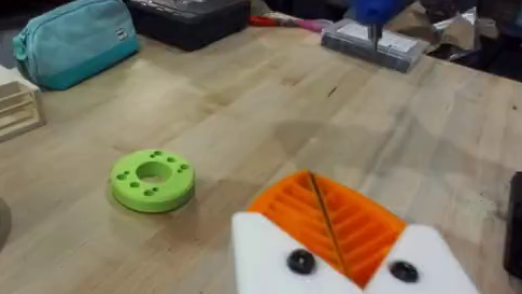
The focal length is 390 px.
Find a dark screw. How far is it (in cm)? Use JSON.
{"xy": [299, 261], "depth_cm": 11.1}
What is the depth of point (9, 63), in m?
1.254
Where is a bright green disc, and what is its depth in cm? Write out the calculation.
Position in the image: (151, 176)
Edges: (111, 181), (193, 181)
Size in pixels = 193 - 111 = 82 px
True size ~ 8.4 cm
Distance = focal length * true size / size in pixels = 390 * 8.4 / 82 = 40.0 cm
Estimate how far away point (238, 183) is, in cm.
44.8
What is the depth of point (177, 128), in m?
0.529
